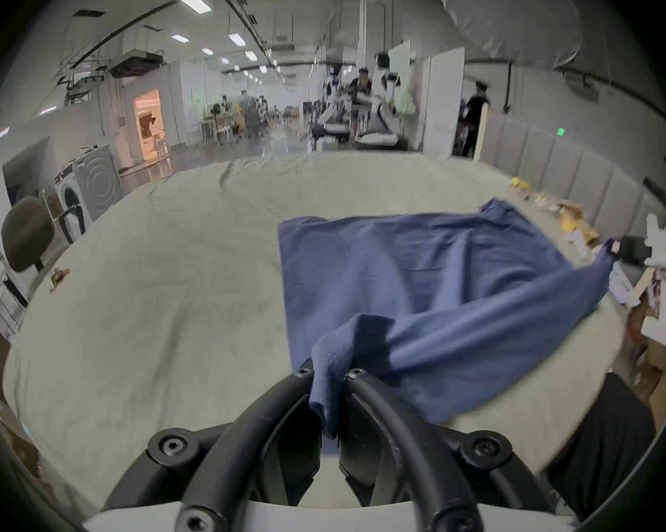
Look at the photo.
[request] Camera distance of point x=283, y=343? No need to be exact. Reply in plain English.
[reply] Point x=283, y=343 sits about 21 centimeters away.
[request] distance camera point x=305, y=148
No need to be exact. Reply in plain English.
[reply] Roughly 346 centimeters.
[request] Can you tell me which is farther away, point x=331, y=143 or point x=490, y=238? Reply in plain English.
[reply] My answer is point x=331, y=143.
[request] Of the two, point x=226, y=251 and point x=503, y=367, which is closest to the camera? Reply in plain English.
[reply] It looks like point x=503, y=367 is nearer.
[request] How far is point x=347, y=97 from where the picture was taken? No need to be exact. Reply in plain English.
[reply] Roughly 276 centimeters from the viewpoint.
